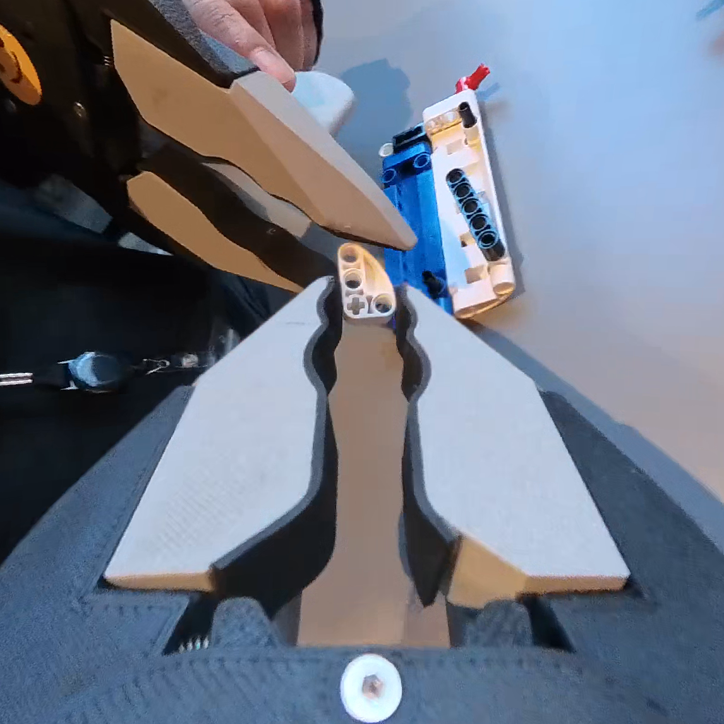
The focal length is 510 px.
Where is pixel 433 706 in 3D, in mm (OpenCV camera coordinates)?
(7, 32, 50)

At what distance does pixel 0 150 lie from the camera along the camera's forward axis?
29.4 centimetres

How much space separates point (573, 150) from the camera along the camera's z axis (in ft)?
0.564

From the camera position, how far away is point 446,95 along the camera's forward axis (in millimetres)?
229

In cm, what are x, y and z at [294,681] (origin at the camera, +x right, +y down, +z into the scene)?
(-0.7, 3.1, 5.2)

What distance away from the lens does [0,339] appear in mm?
262

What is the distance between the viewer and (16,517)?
0.850 ft

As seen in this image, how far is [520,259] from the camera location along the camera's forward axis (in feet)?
0.568

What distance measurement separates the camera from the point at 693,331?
0.425ft

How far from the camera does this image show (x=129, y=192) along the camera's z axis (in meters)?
0.185

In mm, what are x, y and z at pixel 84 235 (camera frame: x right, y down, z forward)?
(-167, -79, 307)

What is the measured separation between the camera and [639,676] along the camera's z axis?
0.183 feet
